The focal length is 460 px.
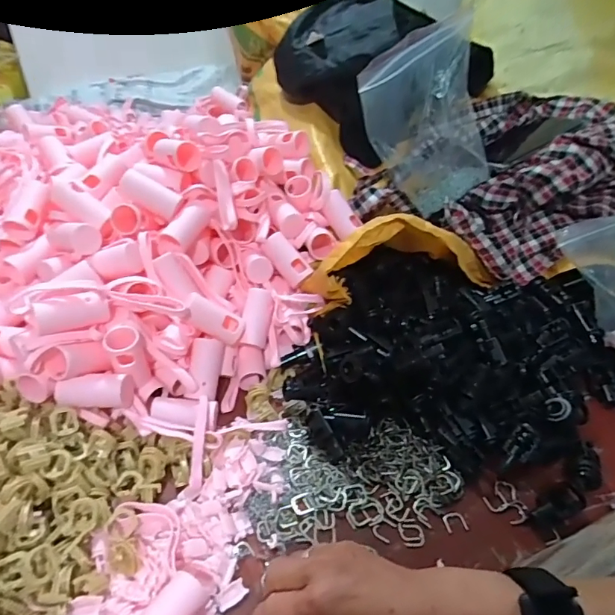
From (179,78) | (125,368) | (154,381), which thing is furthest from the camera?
(179,78)

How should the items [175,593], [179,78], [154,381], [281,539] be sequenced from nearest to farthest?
[175,593] → [281,539] → [154,381] → [179,78]

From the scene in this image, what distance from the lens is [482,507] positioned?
425mm

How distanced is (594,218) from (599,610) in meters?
0.494

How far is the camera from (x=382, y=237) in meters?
0.460

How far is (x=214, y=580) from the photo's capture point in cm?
34.8

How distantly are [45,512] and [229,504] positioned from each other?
0.145m

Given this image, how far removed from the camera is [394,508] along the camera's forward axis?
16.34 inches

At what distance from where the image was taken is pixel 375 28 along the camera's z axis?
1.847 ft

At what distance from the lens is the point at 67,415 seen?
1.338 feet

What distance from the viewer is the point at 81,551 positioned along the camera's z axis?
343 millimetres

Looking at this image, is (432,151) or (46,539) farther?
(432,151)

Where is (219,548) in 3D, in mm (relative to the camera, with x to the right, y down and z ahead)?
(-72, 197, 367)

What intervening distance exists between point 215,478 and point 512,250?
487 mm

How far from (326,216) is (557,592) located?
1.345ft

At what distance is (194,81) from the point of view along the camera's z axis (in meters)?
1.041

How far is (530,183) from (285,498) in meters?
0.505

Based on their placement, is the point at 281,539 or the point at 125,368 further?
the point at 125,368

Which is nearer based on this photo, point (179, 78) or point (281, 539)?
point (281, 539)

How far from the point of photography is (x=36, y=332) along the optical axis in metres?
0.406

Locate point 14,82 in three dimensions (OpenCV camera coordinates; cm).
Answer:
(-61.5, -47.1, 96.9)

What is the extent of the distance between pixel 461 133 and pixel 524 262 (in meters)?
0.203

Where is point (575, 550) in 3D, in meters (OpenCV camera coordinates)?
(0.230, 0.208, 0.393)
